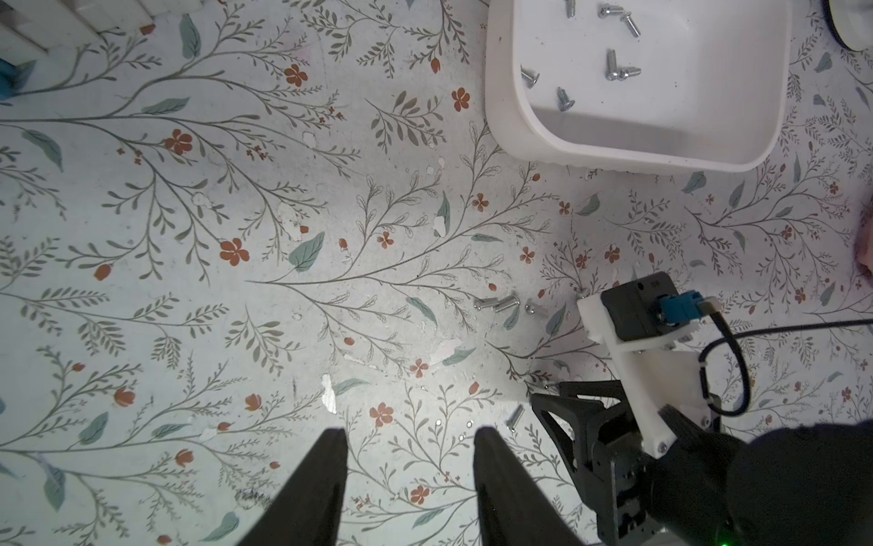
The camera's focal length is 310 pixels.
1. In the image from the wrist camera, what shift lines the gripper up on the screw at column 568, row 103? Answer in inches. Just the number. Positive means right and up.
[5.1, 3.5]
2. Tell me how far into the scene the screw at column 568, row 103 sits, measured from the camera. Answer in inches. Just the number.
10.2
